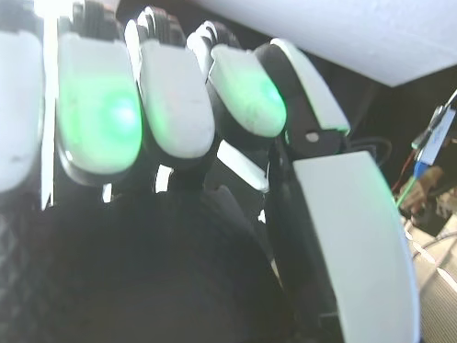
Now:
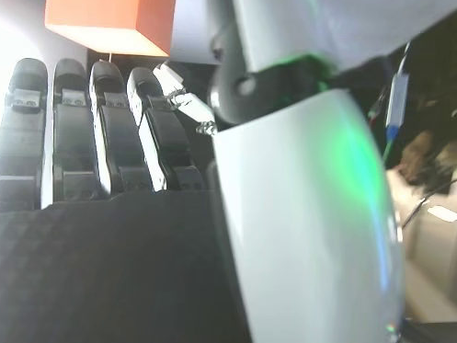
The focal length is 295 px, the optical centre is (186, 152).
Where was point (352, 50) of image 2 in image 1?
[397, 56]
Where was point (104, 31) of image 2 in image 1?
out of view
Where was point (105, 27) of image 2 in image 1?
out of view
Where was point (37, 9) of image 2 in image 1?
out of view
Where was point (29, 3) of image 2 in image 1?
out of view
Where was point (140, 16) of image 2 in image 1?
out of view
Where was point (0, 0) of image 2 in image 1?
out of view
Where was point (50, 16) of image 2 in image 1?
out of view
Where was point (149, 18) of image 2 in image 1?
out of view
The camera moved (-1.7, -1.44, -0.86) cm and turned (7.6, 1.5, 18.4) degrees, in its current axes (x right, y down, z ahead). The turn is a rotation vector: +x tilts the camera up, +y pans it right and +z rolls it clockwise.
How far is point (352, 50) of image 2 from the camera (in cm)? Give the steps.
Same point in image 1: (397, 56)
Lens distortion: too large to triangulate
Depth: about 54.0 cm
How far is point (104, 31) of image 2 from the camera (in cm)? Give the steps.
Same point in image 1: out of view, so can't triangulate
Depth: about 28.2 cm
